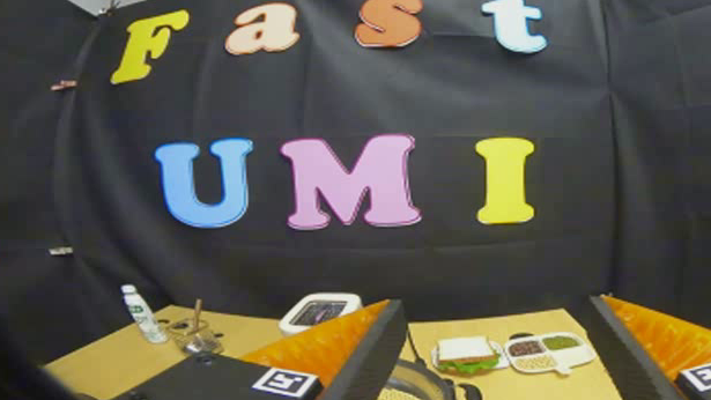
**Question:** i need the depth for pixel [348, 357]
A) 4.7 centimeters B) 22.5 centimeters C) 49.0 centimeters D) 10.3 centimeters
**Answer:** D

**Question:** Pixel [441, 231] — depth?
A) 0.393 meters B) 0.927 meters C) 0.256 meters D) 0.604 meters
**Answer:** B

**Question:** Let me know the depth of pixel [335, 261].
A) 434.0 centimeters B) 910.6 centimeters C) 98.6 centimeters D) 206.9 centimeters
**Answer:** C

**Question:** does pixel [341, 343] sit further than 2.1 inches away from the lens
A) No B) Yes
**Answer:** B

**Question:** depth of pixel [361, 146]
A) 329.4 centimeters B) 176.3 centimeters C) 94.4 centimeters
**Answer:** C

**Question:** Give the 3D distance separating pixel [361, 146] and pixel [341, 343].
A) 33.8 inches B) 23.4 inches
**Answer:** A

